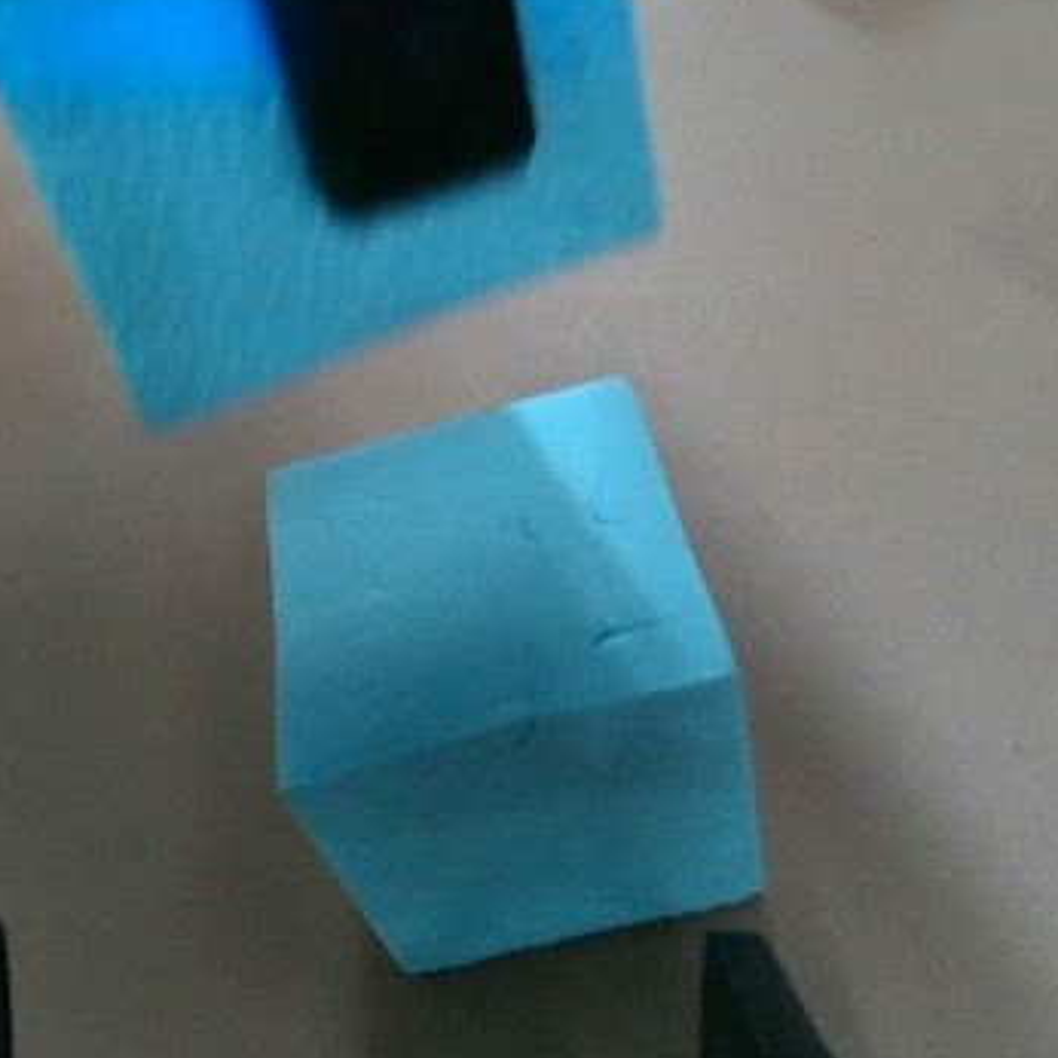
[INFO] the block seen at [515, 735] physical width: 6 cm.
